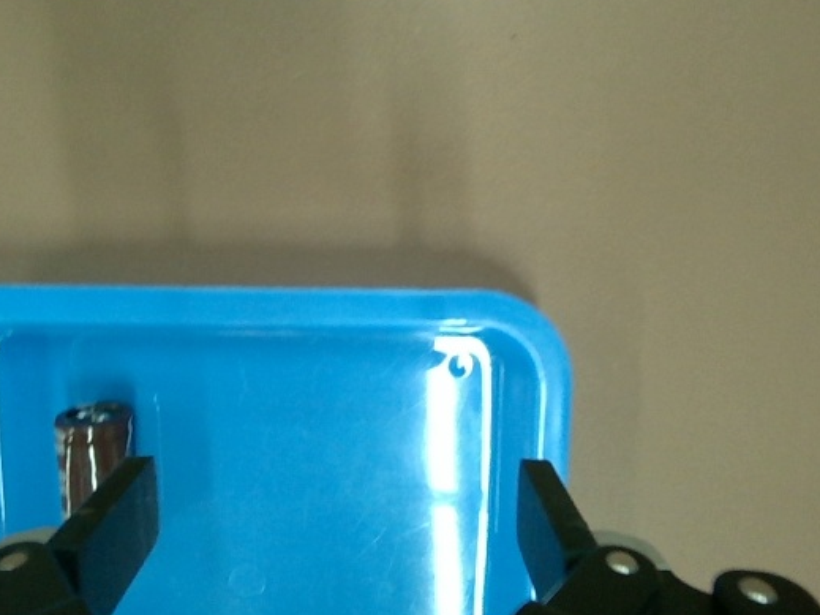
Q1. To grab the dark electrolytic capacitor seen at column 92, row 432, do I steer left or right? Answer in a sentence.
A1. I'm going with left.

